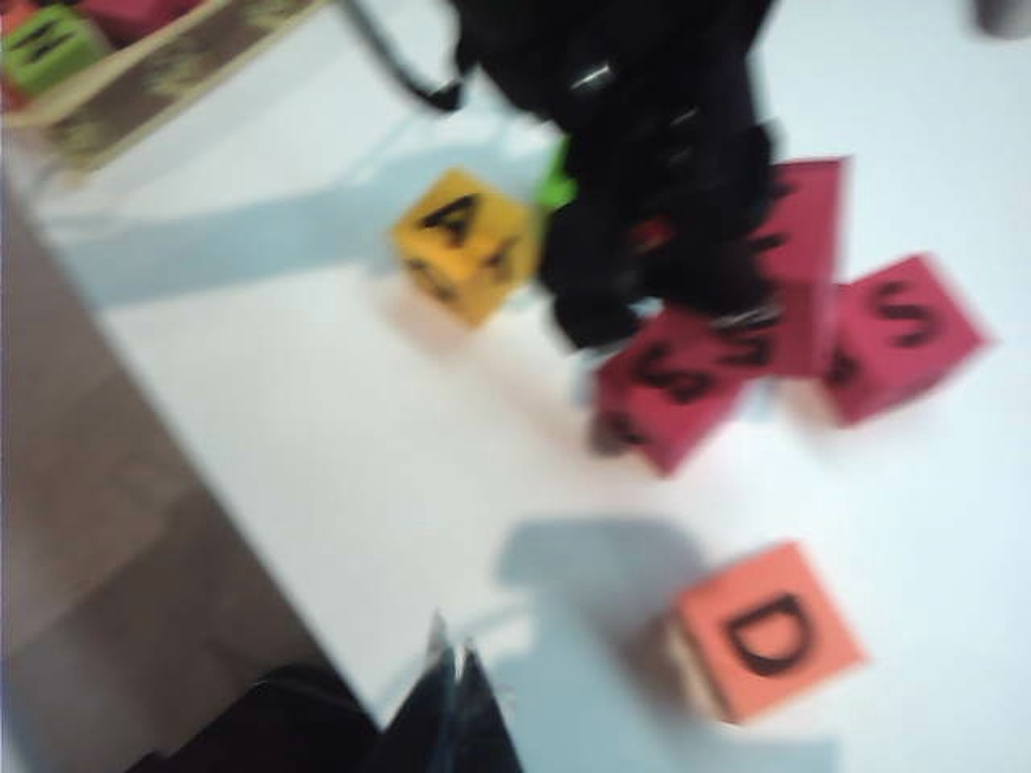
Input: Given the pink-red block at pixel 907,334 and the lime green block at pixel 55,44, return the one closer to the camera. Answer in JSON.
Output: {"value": "pink-red block"}
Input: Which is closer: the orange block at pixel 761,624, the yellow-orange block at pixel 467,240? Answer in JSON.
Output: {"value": "orange block"}
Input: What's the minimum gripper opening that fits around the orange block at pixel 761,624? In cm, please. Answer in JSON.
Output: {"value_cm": 5.5}
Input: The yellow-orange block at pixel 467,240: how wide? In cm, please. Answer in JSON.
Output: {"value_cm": 6.4}
